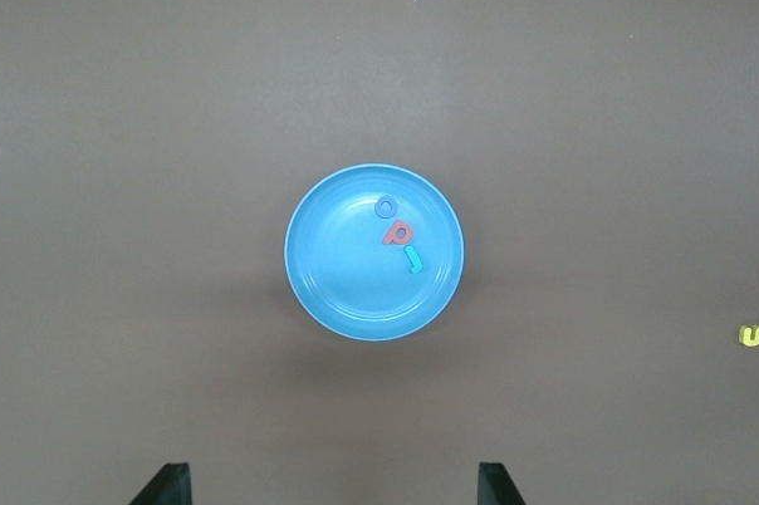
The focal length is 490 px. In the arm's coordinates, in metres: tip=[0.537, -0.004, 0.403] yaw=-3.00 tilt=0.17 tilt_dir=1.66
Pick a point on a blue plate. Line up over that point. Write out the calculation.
Blue plate: pixel (376, 239)
Spot straight below the gripper: (360, 254)
Gap right in the image ≈ 0.019 m
Gap up in the image ≈ 0.017 m
Image right, in the arm's axes = (cos(yaw), sin(yaw)) = (cos(-3.00), sin(-3.00)) = (-0.990, -0.141)
Image up, in the arm's axes = (-sin(yaw), cos(yaw)) = (0.141, -0.990)
Move = gap right × image right + gap up × image up = 0.019 × (-0.990, -0.141) + 0.017 × (0.141, -0.990) = (-0.016, -0.020) m
New position = tip + move = (0.537, -0.004) + (-0.016, -0.020) = (0.521, -0.024) m
Length of the move = √((-0.016)² + (-0.020)²) = 0.026 m
Already lined up (within 0.02 m)? 0.026 ≥ 0.02, so no
